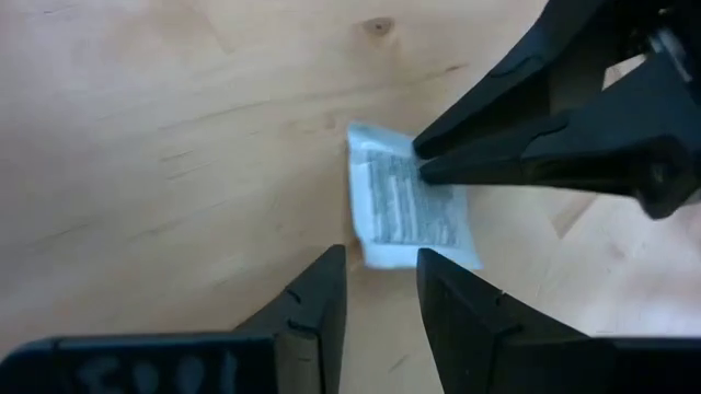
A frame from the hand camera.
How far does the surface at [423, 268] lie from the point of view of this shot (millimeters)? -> About 99 mm
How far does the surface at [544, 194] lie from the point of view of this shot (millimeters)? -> About 180 mm
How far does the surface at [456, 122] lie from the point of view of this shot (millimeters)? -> About 135 mm
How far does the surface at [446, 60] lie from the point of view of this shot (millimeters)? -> About 164 mm
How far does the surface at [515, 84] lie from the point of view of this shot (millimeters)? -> About 124 mm
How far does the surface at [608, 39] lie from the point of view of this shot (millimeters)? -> About 116 mm
